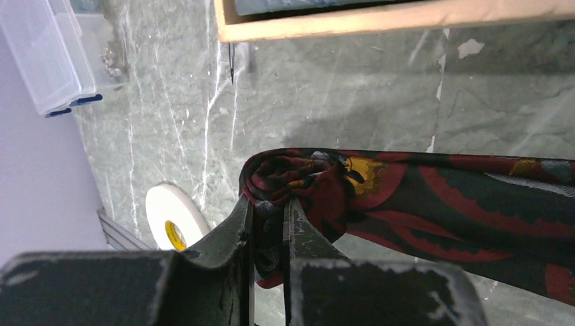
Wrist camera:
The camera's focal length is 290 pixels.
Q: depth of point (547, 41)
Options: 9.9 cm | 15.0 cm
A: 9.9 cm
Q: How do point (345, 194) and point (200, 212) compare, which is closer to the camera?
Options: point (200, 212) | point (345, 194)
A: point (345, 194)
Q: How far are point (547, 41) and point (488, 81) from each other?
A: 2.0 cm.
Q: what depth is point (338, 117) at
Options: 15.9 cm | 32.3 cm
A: 15.9 cm
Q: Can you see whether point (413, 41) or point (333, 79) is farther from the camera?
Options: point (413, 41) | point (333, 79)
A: point (333, 79)
